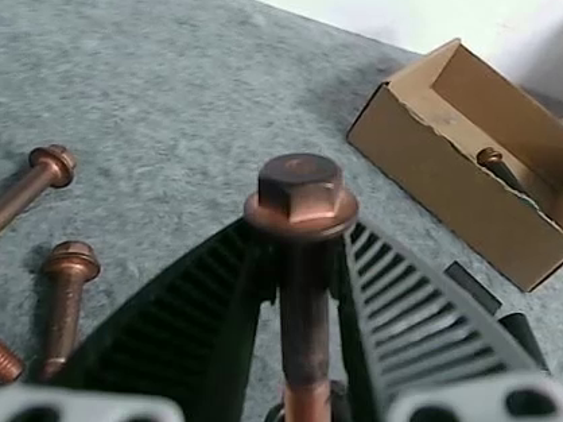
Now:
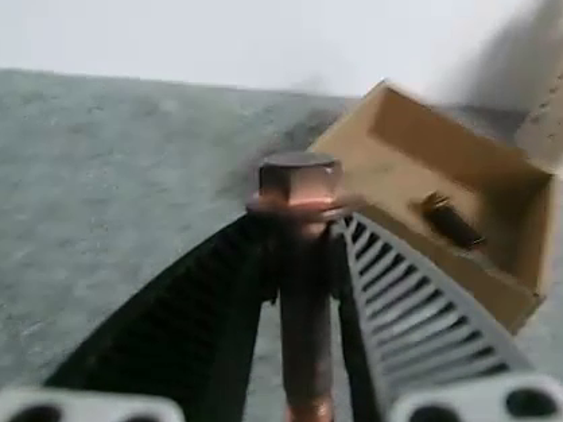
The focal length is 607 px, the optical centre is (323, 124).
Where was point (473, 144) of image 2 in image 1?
[530, 114]
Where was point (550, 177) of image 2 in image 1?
out of view
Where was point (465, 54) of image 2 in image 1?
[531, 35]
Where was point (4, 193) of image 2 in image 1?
[120, 58]
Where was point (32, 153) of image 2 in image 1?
[143, 31]
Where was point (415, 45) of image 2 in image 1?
[488, 16]
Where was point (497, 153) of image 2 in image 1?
[552, 125]
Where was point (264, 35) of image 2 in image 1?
out of view
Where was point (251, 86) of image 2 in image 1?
[329, 23]
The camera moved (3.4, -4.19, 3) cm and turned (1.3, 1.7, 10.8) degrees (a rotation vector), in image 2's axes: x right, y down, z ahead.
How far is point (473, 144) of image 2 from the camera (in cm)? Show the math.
Match in image 1: (530, 114)
Lens distortion: small
Corrected for the turn = (530, 114) rotated by (-1.3, -1.7, -10.8) degrees = (506, 91)
Shift in y = 91 - 144 = -53 px
Pixels from centre = 91 - 124 = -33 px
Depth = (focal length × move down - pixels from centre × move ahead) / shift = (607 × (-4.19) - (-33) × 3) / (-53) = (-2543.33 - (-99)) / (-53) = -2444.33 / (-53) = 46.1 cm
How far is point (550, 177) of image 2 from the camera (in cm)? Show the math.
Match in image 1: out of view, so can't triangulate
Depth ≈ 44.8 cm
